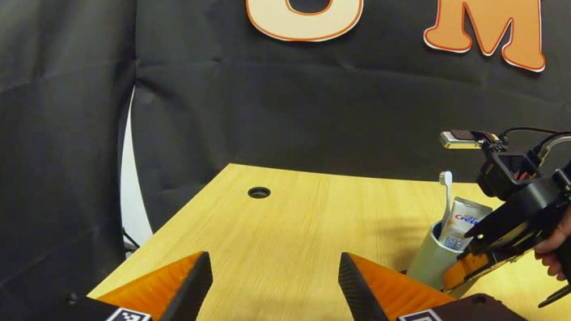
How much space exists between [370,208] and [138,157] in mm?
643

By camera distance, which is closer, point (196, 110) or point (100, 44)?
point (100, 44)

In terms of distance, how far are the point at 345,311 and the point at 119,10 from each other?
87.1 centimetres

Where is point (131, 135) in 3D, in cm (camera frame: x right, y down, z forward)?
(-43.5, -7.4, 63.6)

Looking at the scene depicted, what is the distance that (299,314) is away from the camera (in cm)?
31.2

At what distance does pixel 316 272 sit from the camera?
1.285 ft

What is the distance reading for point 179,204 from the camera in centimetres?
75.2

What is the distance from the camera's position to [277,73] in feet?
1.986

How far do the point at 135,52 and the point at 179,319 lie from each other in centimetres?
72.6

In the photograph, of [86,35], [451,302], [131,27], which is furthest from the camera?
[131,27]

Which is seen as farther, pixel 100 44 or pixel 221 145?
pixel 221 145

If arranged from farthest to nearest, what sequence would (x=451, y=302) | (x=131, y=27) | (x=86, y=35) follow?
(x=131, y=27), (x=86, y=35), (x=451, y=302)

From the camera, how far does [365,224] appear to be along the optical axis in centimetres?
51.1

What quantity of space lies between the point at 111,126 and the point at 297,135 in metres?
0.492

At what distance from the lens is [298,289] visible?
35.9 centimetres

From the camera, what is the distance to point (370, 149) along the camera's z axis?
2.145 ft

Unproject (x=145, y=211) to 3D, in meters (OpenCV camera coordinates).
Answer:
(-0.460, 0.198, 0.751)

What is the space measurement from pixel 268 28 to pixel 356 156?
0.434 m

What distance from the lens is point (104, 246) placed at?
565mm

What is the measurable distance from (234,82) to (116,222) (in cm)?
55.5

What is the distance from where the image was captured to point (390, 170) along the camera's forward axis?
0.672 meters

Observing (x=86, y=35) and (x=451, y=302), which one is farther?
(x=86, y=35)

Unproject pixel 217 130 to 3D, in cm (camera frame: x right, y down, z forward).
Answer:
(-18.8, -9.3, 69.9)
